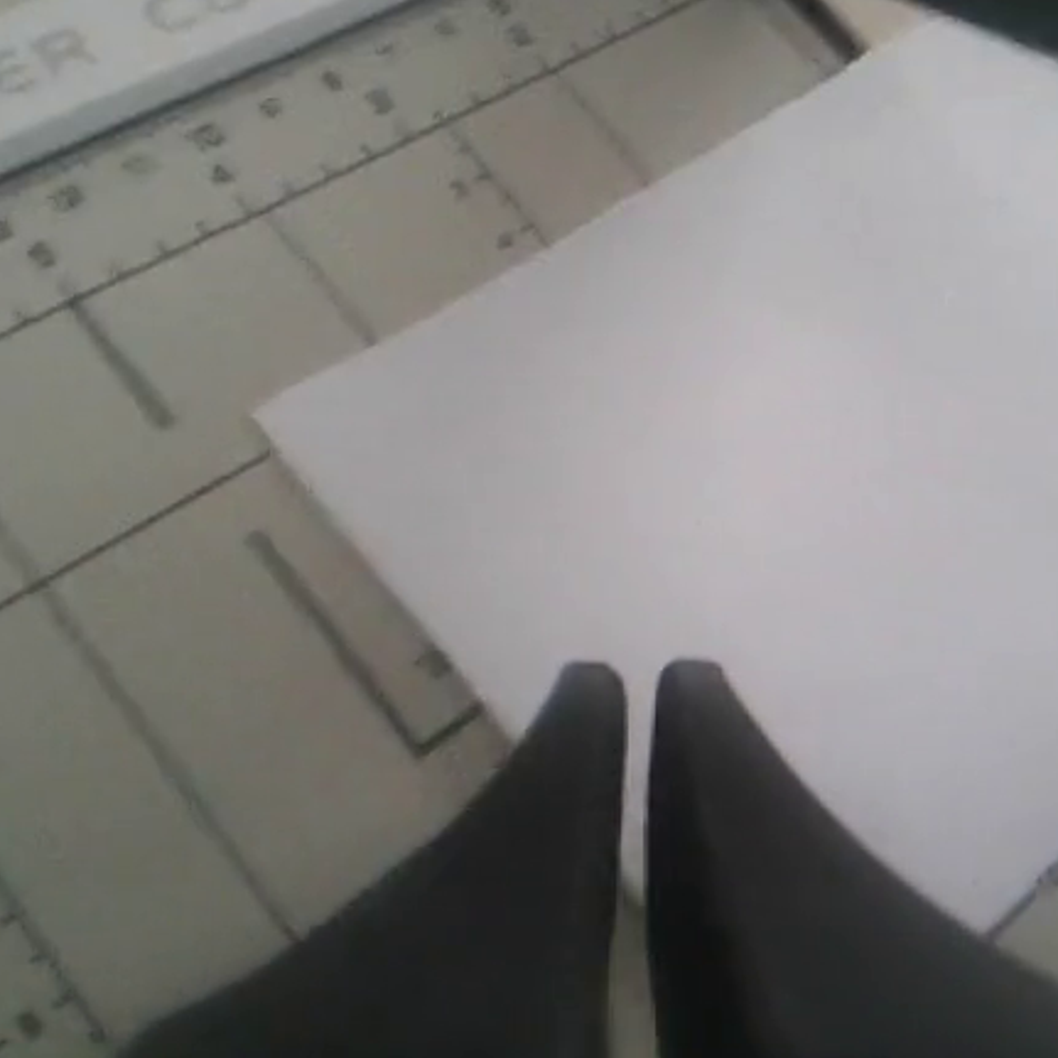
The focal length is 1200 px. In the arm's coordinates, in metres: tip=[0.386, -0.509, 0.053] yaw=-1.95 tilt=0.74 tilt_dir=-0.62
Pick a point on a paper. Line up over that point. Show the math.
Paper: pixel (921, 416)
Where the gripper would land: (625, 820)
Offset right in the image: about 0.044 m
Offset up in the image: about 0.058 m
Image right, in the arm's axes = (cos(yaw), sin(yaw)) = (cos(-1.95), sin(-1.95)) = (-0.370, -0.929)
Image up, in the arm's axes = (-sin(yaw), cos(yaw)) = (0.929, -0.370)
Move = offset right * image right + offset up * image up = 0.044 * (-0.370, -0.929) + 0.058 * (0.929, -0.370) = (0.038, -0.062) m
New position = tip + move = (0.386, -0.509) + (0.038, -0.062) = (0.424, -0.571) m
Distance to move = sqrt(0.038^2 + (-0.062)^2) = 0.073 m
Lined up to begin with (within 0.02 m)? 0.073 >= 0.02, so no
